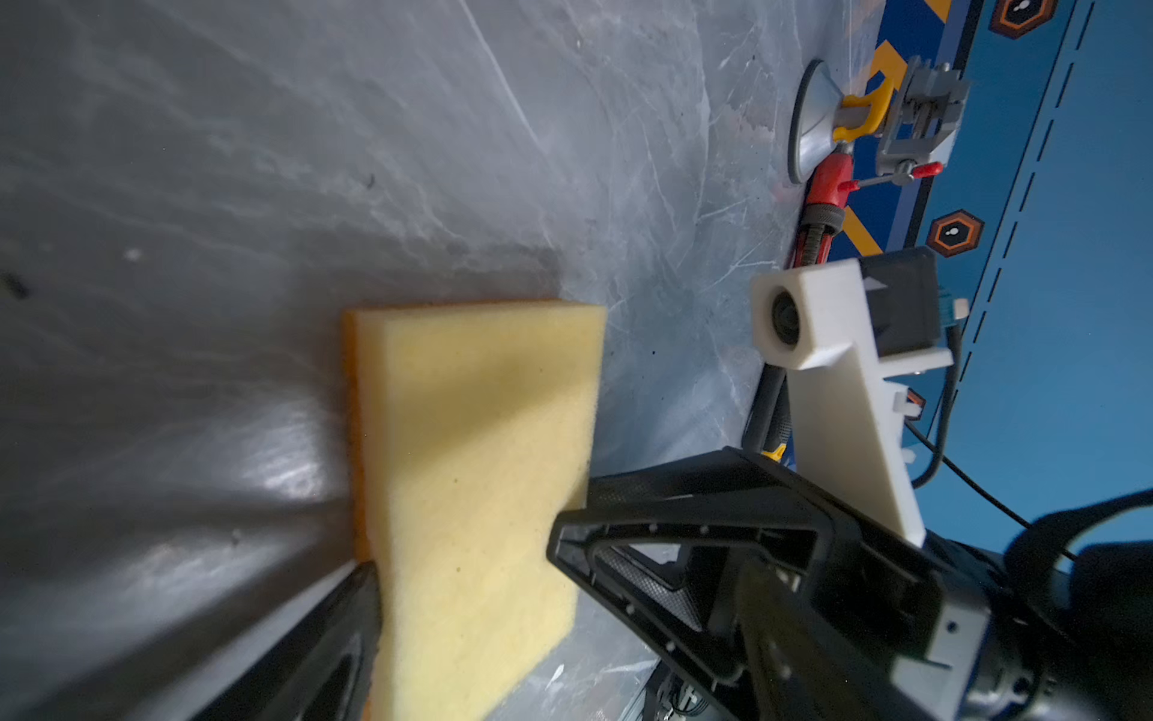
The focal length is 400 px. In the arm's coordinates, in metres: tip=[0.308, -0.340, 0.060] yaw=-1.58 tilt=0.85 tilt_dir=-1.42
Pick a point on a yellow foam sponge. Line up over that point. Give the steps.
Yellow foam sponge: pixel (470, 527)
Where the gripper would land: (493, 536)
Gap right in the image ≈ -0.007 m
Gap up in the image ≈ 0.007 m
Image right, in the arm's axes = (cos(yaw), sin(yaw)) = (cos(-1.58), sin(-1.58)) = (-0.009, -1.000)
Image up, in the arm's axes = (-sin(yaw), cos(yaw)) = (1.000, -0.009)
Move = gap right × image right + gap up × image up = -0.007 × (-0.009, -1.000) + 0.007 × (1.000, -0.009) = (0.007, 0.007) m
Goal = tip + move = (0.308, -0.340) + (0.007, 0.007) = (0.315, -0.333) m
Distance to move = √(0.007² + 0.007²) = 0.010 m
Lined up already (within 0.02 m)? 0.010 < 0.02, so yes
